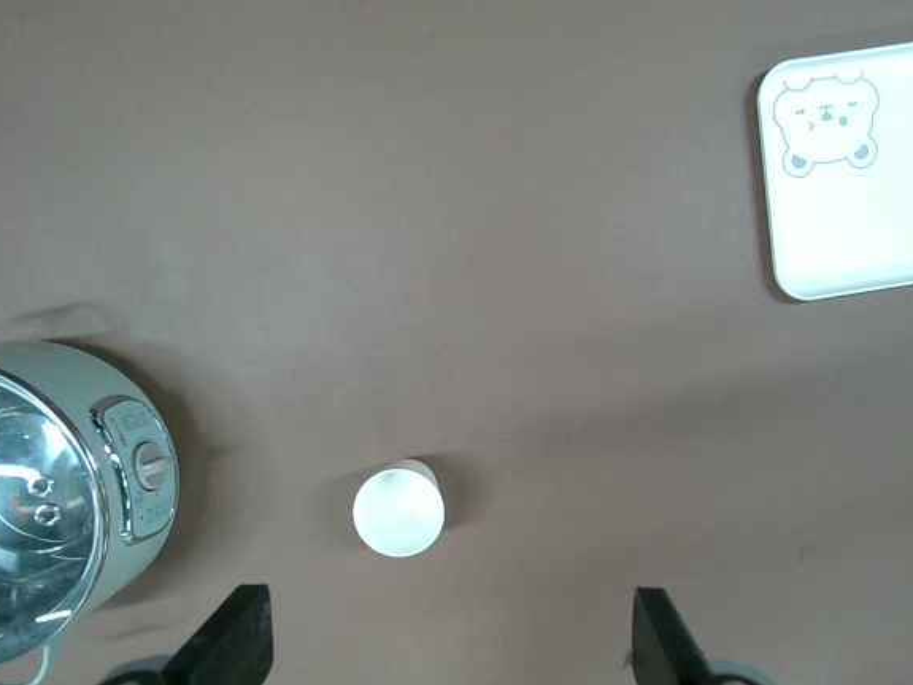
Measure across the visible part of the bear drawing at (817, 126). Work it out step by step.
True size ≈ 8.8 cm
Opposite edges: (782, 132), (872, 118)
Size in the image = sqrt((872 - 782)^2 + (132 - 118)^2) = 91 px
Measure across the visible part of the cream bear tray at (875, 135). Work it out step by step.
True size ≈ 22.2 cm
Opposite edges: (869, 50), (903, 284)
Size in the image = sqrt((903 - 869)^2 + (284 - 50)^2) = 236 px
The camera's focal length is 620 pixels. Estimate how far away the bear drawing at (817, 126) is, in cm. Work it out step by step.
Depth = focal length * true size / size in the image = 620 * 8.8 / 91 = 60.0 cm
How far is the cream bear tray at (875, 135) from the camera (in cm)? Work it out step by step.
Depth = focal length * true size / size in the image = 620 * 22.2 / 236 = 58.3 cm
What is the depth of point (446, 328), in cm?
58.8
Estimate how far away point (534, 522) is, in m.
0.61
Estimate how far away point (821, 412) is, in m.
0.61
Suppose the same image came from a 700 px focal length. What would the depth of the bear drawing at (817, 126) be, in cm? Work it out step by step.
Depth = focal length * true size / size in the image = 700 * 8.8 / 91 = 67.7 cm
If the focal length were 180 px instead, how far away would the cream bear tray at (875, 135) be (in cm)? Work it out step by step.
Depth = focal length * true size / size in the image = 180 * 22.2 / 236 = 16.9 cm
